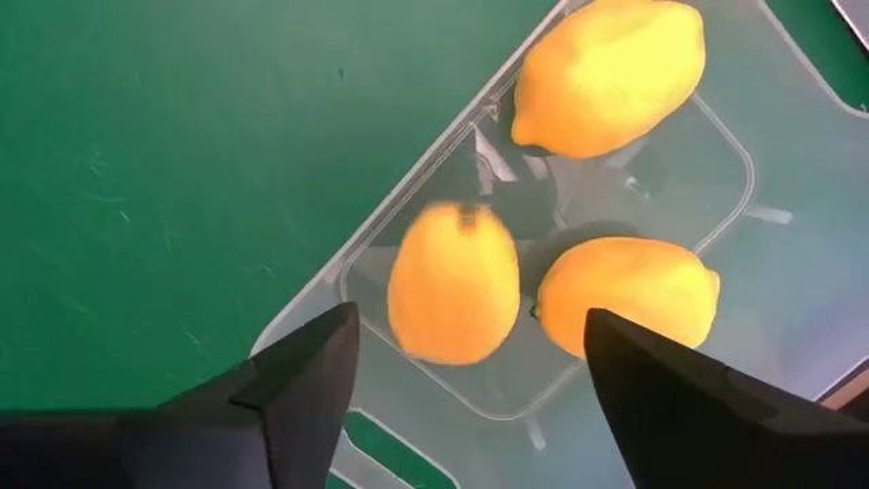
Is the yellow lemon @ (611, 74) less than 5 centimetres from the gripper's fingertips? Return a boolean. False
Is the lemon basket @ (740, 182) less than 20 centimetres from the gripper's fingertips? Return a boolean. True
